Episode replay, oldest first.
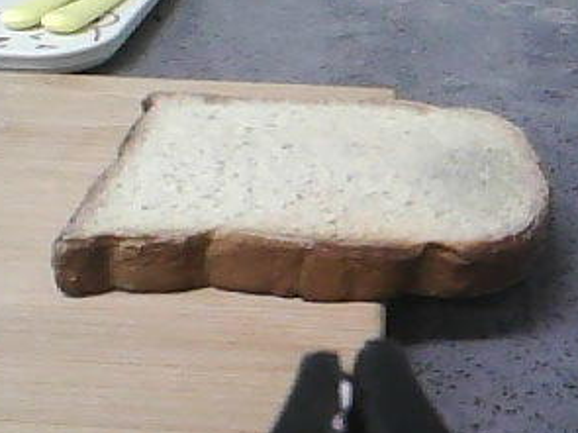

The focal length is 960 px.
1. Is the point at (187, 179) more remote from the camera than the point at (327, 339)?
Yes
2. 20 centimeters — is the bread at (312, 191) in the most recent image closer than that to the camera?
No
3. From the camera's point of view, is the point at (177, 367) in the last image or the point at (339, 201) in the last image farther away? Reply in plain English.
Of the point at (339, 201) in the last image and the point at (177, 367) in the last image, the one with the larger depth is the point at (339, 201) in the last image.
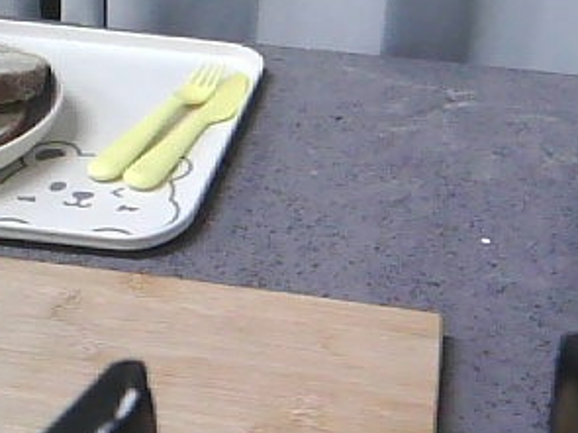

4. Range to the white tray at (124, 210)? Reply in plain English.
The white tray at (124, 210) appears at a camera distance of 54.8 centimeters.
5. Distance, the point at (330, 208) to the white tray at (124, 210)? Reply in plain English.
The Euclidean distance from the point at (330, 208) to the white tray at (124, 210) measures 11.7 centimeters.
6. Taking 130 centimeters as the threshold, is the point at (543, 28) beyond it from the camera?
No
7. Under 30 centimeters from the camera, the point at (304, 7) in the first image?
No
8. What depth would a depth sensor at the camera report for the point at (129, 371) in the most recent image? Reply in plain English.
The distance between the camera and the point at (129, 371) in the most recent image comes out to 11.2 centimeters.
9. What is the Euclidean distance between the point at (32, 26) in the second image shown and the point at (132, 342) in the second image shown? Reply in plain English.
Measured in 3D, the distance from the point at (32, 26) in the second image shown to the point at (132, 342) in the second image shown is 38.9 centimeters.
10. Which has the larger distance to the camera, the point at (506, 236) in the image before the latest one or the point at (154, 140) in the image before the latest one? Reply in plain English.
Measured from the camera, the farther of the point at (506, 236) in the image before the latest one and the point at (154, 140) in the image before the latest one is the point at (154, 140) in the image before the latest one.
